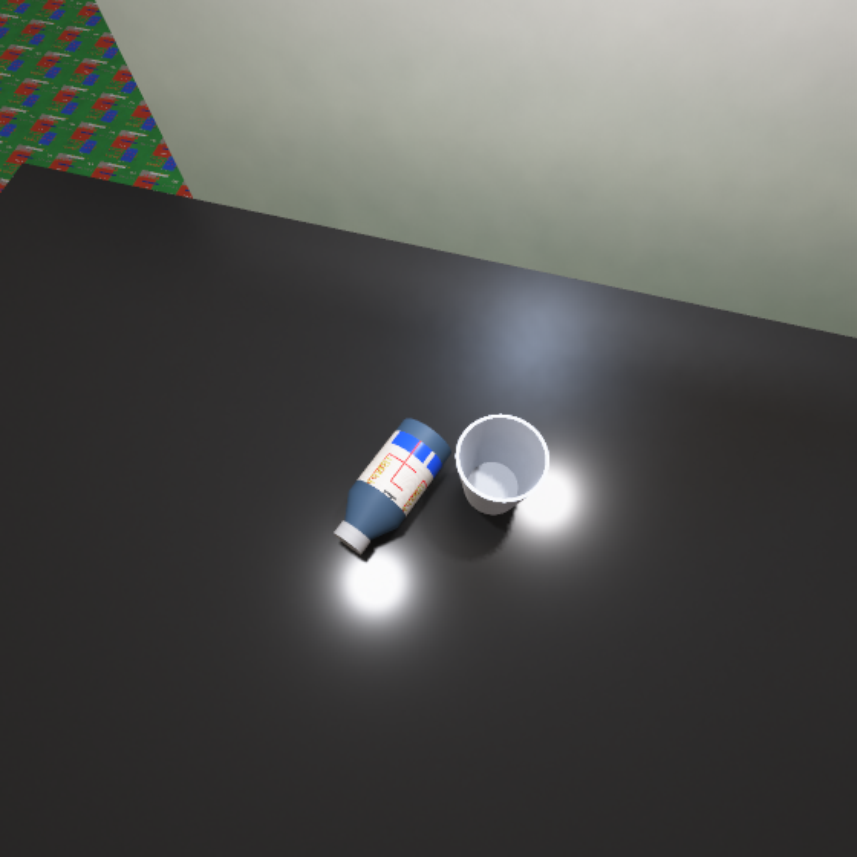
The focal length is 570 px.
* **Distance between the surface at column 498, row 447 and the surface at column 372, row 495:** 0.122 meters
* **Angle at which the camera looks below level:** 67°
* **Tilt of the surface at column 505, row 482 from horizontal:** 0°
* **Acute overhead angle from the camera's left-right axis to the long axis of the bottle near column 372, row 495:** 55°
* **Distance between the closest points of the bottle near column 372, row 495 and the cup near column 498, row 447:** 0.015 meters
